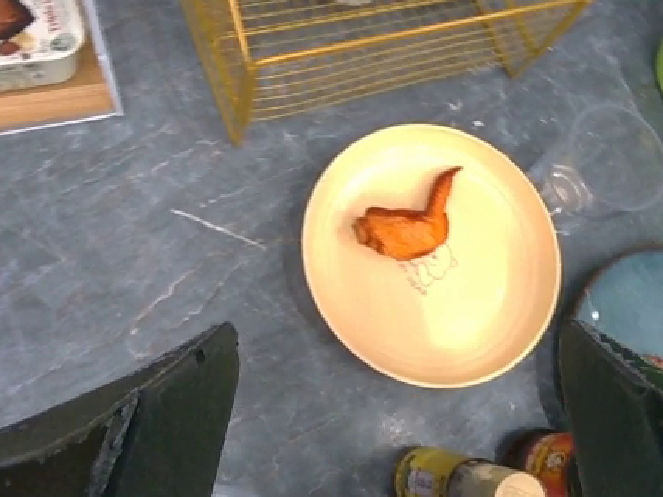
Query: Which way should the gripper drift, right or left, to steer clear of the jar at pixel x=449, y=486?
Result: Left
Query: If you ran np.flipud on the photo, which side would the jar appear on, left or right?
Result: Right
